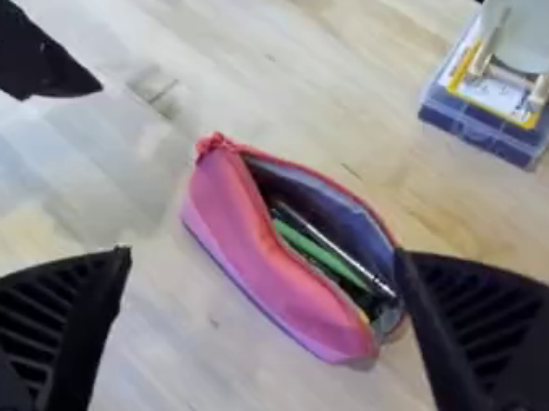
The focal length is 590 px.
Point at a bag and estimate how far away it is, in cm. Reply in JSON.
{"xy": [240, 175], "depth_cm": 49.2}
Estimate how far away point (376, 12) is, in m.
0.734
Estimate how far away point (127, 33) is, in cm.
69.8
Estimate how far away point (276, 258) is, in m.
0.472
